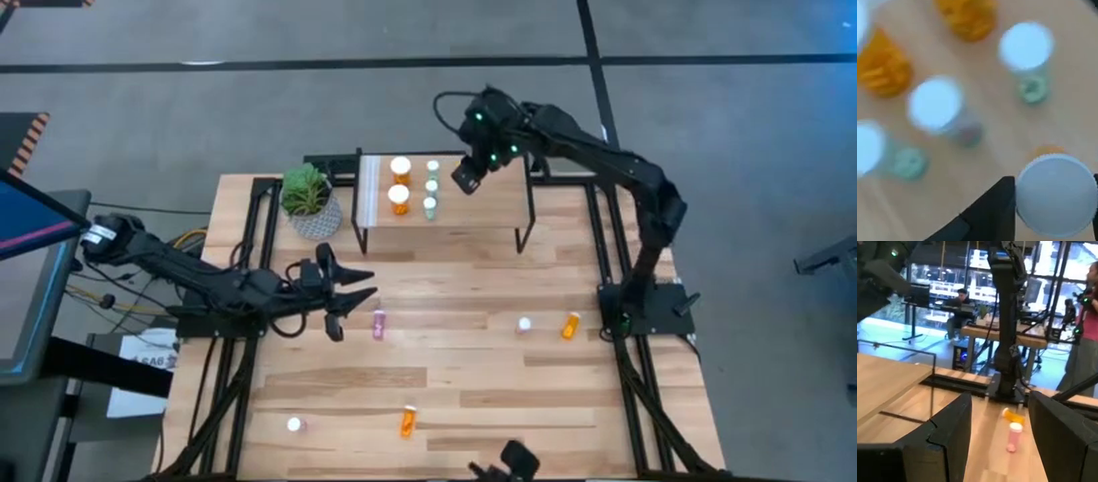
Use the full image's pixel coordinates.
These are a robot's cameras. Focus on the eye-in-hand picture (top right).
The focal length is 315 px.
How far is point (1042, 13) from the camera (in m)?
0.229
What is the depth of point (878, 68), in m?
0.196
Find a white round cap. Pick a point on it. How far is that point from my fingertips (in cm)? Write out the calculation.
Where the fingertips would meet: pixel (1053, 189), depth ≈ 10.9 cm
White round cap: pixel (1057, 196), depth ≈ 9.6 cm
Forward = object depth - fingertip depth = 9.6 - 10.9 = -1.3 cm
Right of the fingertips ≈ 0.0 cm
Down from the fingertips ≈ 0.0 cm
Total distance = √(forward² + right² + down²) = √((-1.3)² + 0.0² + 0.0²) = 1.3 cm
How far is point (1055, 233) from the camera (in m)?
0.096
